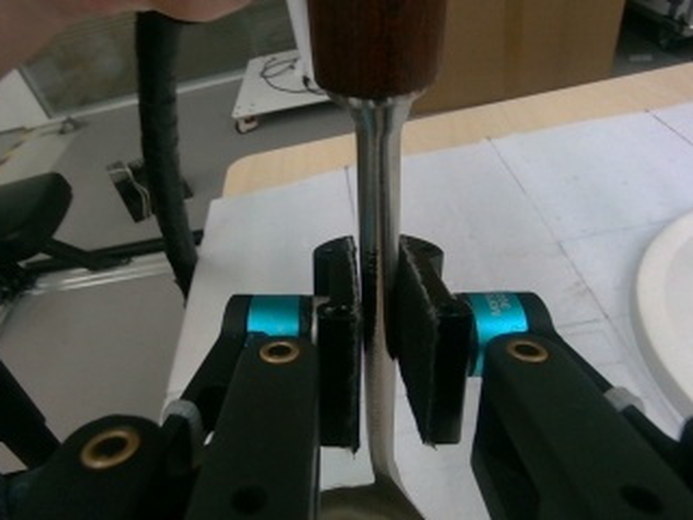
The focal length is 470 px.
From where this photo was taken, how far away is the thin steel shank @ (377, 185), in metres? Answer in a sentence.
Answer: The camera is separated from the thin steel shank @ (377, 185) by 0.090 meters.
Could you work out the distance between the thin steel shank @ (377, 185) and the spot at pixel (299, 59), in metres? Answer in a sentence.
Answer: The 3D distance between the thin steel shank @ (377, 185) and the spot at pixel (299, 59) comes to 2.335 meters.
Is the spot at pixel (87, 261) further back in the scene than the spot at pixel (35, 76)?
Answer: Nope
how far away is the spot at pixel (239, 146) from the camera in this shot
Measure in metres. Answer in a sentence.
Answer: From where the picture was taken, the spot at pixel (239, 146) is about 1.910 meters away.
